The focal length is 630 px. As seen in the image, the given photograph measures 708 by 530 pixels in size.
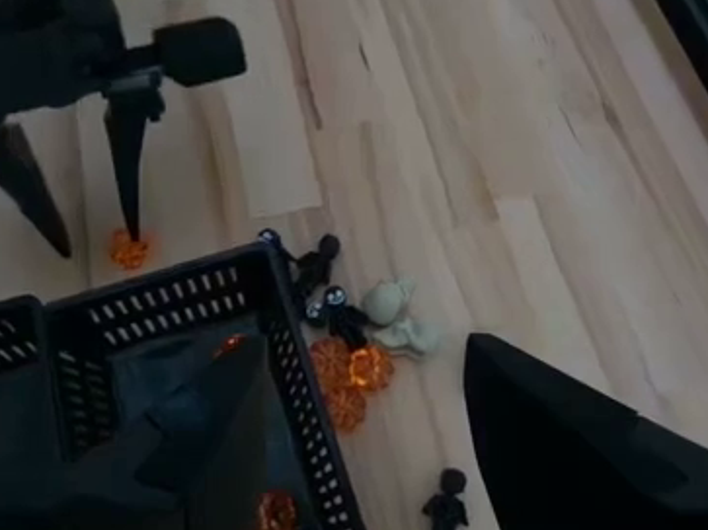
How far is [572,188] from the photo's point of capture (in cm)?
38.4

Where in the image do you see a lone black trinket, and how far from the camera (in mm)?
(447,509), 302 mm

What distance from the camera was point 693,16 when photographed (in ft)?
1.376

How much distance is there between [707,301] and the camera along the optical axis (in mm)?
361

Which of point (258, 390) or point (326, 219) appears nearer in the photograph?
point (258, 390)

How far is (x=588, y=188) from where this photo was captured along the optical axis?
38.4 centimetres

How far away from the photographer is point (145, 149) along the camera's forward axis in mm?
375

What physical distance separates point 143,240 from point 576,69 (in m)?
0.292

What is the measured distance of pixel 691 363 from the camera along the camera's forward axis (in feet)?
1.139

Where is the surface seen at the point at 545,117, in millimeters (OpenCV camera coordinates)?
(117, -91, 402)

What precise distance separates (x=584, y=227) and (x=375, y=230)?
11.9 centimetres

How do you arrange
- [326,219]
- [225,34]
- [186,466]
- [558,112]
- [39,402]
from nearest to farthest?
1. [186,466]
2. [225,34]
3. [39,402]
4. [326,219]
5. [558,112]

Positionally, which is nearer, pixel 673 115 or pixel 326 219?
pixel 326 219

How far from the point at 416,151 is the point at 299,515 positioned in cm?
21.5

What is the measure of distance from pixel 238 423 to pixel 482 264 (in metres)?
0.295

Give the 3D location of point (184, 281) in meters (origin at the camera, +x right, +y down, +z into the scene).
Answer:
(-0.080, 0.008, 0.294)

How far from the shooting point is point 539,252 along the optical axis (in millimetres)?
366

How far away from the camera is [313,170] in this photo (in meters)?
0.376

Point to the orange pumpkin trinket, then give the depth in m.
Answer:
(131, 252), 0.348 m
